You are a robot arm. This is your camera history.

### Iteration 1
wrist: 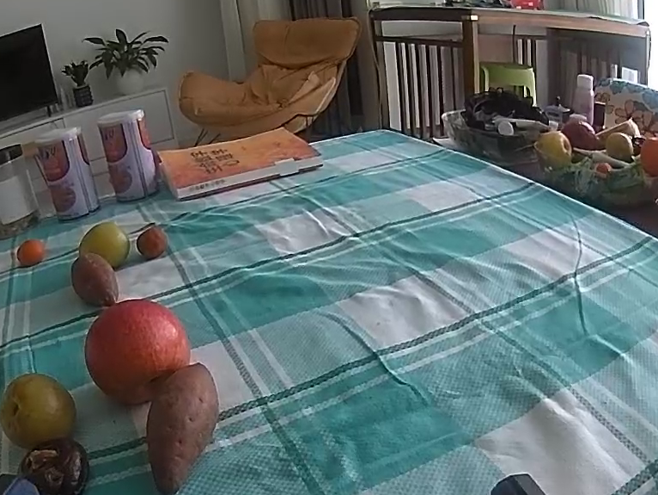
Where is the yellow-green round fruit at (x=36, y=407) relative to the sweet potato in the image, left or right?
left


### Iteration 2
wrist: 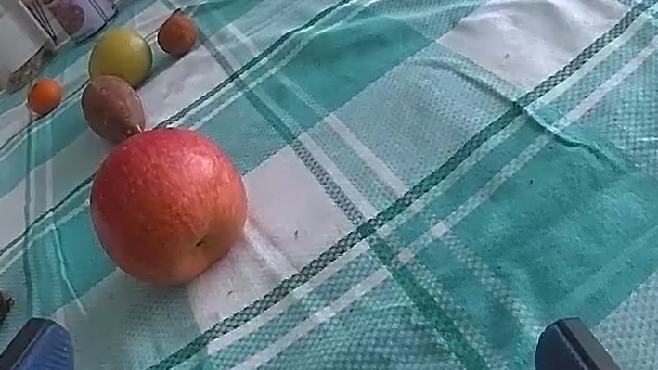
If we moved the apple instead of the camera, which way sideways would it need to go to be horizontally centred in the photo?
right

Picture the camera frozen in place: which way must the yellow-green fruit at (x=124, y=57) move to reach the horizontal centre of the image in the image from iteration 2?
right

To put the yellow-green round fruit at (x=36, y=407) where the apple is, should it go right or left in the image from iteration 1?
right

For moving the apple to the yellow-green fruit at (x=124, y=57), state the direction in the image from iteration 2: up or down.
up

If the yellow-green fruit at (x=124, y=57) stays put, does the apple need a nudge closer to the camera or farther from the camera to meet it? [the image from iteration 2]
farther

